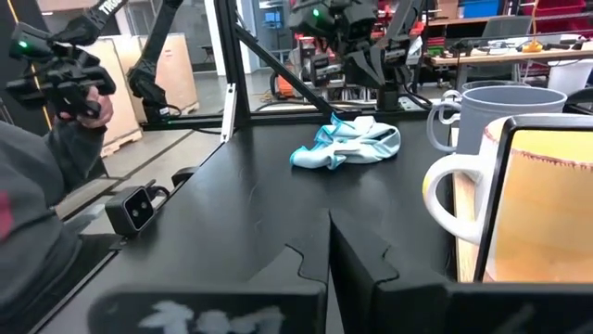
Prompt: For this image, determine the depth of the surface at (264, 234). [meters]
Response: 0.34 meters

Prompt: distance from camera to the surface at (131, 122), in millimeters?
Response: 3118 millimeters

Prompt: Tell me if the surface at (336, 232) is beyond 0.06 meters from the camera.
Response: Yep

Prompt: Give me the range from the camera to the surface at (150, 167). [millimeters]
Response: 2561 millimeters

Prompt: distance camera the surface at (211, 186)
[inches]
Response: 18 inches

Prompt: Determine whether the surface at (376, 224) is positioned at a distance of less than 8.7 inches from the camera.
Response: Nope

